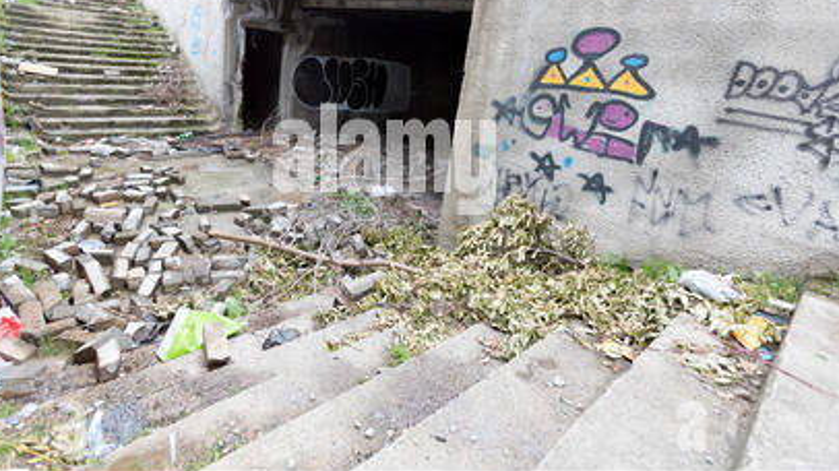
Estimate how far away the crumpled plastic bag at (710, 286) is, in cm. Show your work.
Endpoints: (678, 280), (742, 295)
Actual size ~ 39.5 cm
Apparent size = sqrt((742 - 678)**2 + (295 - 280)**2) = 66 px
Focal length ~ 440 px
Distance from the camera = focal length * actual size / apparent size = 440 * 39.5 / 66 = 263.3 cm
